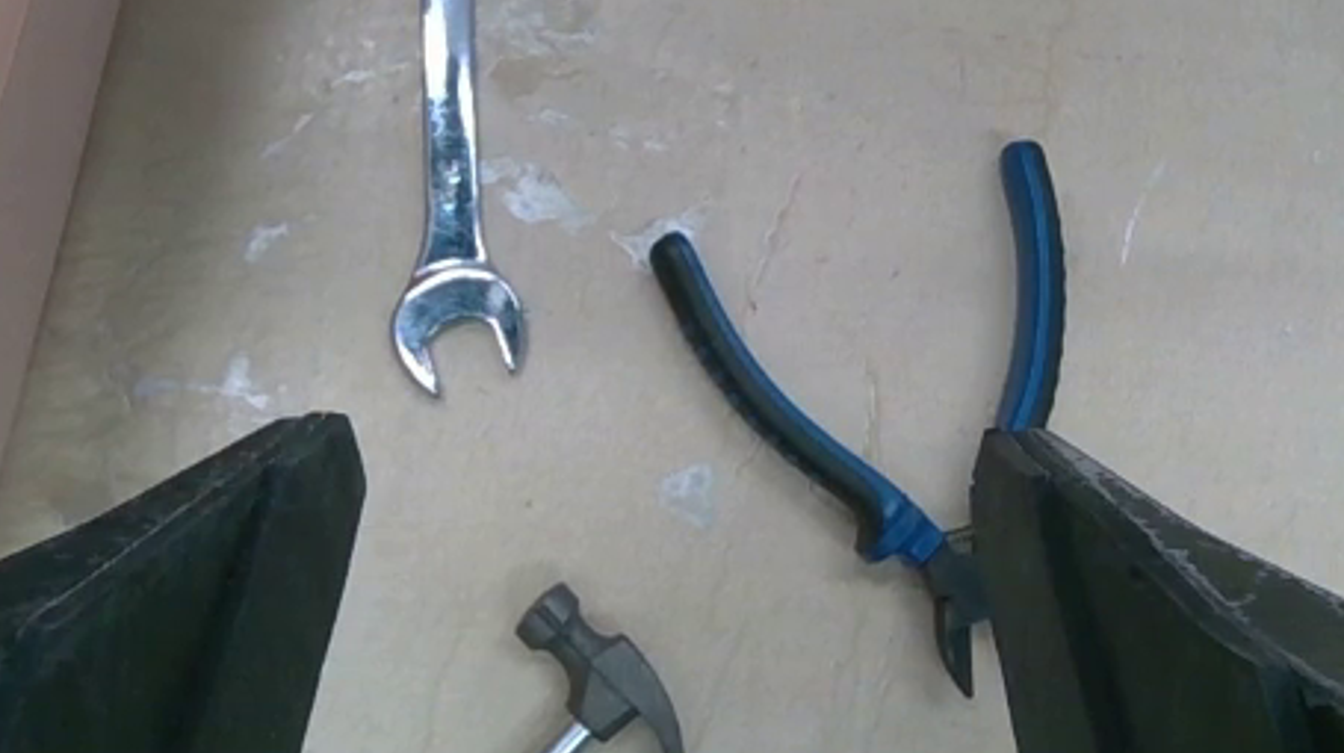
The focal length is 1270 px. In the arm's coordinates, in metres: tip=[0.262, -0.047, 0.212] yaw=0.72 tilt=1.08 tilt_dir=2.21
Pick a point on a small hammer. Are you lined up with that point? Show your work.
Small hammer: pixel (621, 695)
Where the gripper would land if it went straight down: (581, 501)
Offset right in the image ≈ 0.011 m
Offset up in the image ≈ -0.050 m
Image right, in the arm's axes = (cos(yaw), sin(yaw)) = (cos(0.72), sin(0.72)) = (0.752, 0.659)
Image up, in the arm's axes = (-sin(yaw), cos(yaw)) = (-0.659, 0.752)
Move = offset right × image right + offset up × image up = 0.011 × (0.752, 0.659) + (-0.050) × (-0.659, 0.752) = (0.041, -0.030) m
New position = tip + move = (0.262, -0.047) + (0.041, -0.030) = (0.303, -0.077) m
Distance to move = √(0.041² + (-0.030)²) = 0.051 m
Lined up (within 0.02 m)? 0.051 ≥ 0.02, so no
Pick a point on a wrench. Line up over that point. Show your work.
Wrench: pixel (456, 287)
Where the gripper would land if it went straight down: (581, 501)
Offset right in the image ≈ -0.035 m
Offset up in the image ≈ 0.056 m
Image right, in the arm's axes = (cos(yaw), sin(yaw)) = (cos(0.72), sin(0.72)) = (0.752, 0.659)
Image up, in the arm's axes = (-sin(yaw), cos(yaw)) = (-0.659, 0.752)
Move = offset right × image right + offset up × image up = -0.035 × (0.752, 0.659) + 0.056 × (-0.659, 0.752) = (-0.063, 0.019) m
New position = tip + move = (0.262, -0.047) + (-0.063, 0.019) = (0.199, -0.028) m
Distance to move = √((-0.063)² + 0.019²) = 0.066 m
Lined up to begin with (within 0.02 m)? 0.066 ≥ 0.02, so no
